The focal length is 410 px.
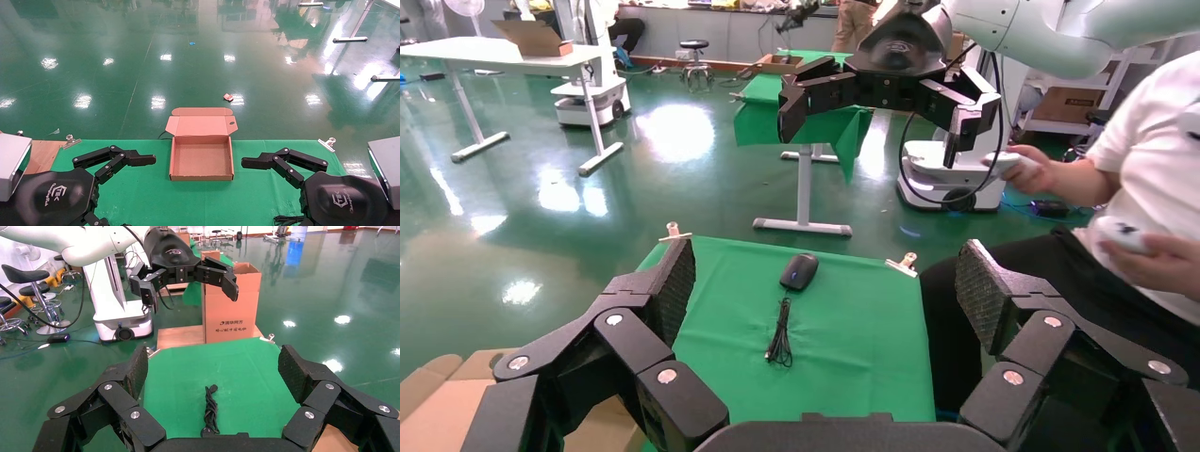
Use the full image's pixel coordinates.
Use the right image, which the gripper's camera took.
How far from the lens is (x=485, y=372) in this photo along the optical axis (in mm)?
624

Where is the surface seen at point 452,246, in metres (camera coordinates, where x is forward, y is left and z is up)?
(2.219, 1.898, -0.084)

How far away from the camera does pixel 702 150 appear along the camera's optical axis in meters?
3.359

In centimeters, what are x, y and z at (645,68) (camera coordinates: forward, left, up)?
(539.6, 206.2, 215.5)

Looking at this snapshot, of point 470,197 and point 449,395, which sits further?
point 470,197

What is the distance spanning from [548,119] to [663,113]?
3.376 feet

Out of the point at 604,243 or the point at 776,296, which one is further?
the point at 604,243

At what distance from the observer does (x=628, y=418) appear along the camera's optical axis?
58.3cm

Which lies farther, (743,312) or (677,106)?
(677,106)

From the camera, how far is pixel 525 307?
187.4cm

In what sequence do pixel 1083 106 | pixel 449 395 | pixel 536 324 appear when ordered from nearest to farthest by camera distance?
pixel 449 395, pixel 536 324, pixel 1083 106

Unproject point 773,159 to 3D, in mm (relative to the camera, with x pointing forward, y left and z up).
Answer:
(3284, 214, 571)

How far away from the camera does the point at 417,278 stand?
1.998 metres

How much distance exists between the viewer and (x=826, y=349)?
70.4cm

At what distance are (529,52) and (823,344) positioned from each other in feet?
9.338

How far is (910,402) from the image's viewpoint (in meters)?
0.627

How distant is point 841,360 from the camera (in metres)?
0.686

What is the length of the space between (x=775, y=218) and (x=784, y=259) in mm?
1669

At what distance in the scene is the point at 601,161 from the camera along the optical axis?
311.2 centimetres

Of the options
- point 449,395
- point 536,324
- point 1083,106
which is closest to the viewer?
point 449,395

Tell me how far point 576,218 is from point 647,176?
0.615 meters

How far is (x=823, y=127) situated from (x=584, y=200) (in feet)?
5.928

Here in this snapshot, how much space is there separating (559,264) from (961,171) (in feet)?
7.389
